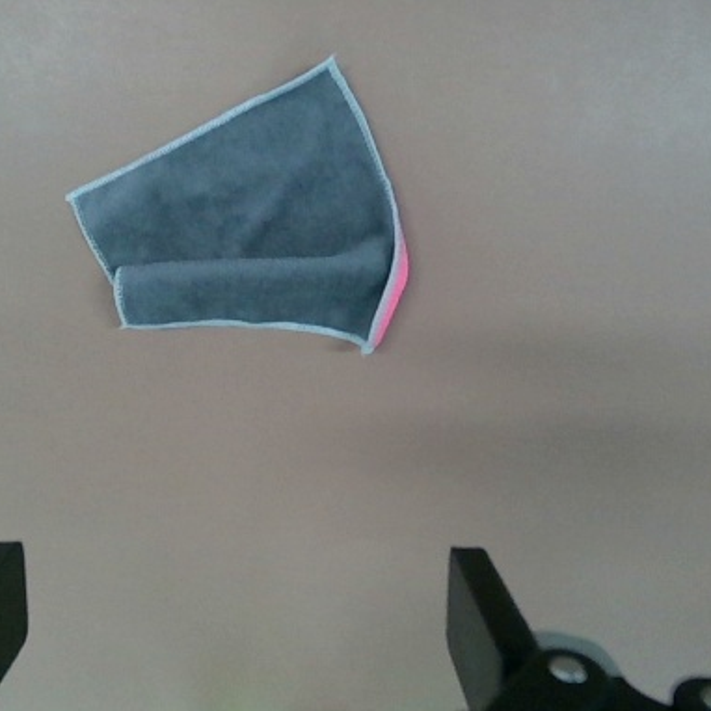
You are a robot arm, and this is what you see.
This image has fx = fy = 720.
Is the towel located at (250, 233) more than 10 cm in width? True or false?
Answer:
True.
